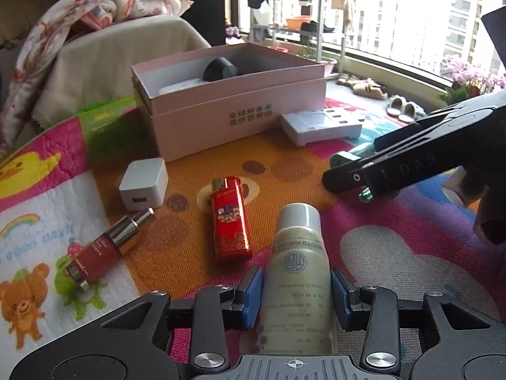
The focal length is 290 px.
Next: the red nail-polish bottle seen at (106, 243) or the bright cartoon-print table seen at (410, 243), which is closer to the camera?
The red nail-polish bottle.
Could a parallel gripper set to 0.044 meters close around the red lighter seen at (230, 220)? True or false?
True.
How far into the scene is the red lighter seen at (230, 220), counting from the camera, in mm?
192 millimeters.
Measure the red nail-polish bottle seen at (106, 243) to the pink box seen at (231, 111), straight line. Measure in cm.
17.2 centimeters.
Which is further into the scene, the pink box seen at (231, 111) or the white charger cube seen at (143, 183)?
The pink box.
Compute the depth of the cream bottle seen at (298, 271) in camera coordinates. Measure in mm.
128 millimeters.
